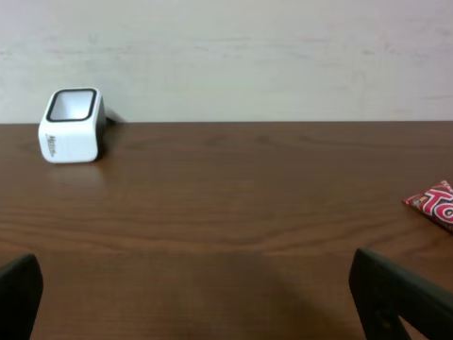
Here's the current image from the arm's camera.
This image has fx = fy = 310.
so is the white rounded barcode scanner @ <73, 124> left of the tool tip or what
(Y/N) Y
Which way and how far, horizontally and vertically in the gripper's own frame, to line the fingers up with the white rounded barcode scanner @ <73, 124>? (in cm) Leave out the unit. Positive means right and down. [-17, 6]
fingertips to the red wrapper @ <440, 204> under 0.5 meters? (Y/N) Y
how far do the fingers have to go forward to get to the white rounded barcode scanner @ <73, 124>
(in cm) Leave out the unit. 36
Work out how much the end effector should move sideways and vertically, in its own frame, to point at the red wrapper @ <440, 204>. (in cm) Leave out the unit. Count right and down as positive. [28, 11]
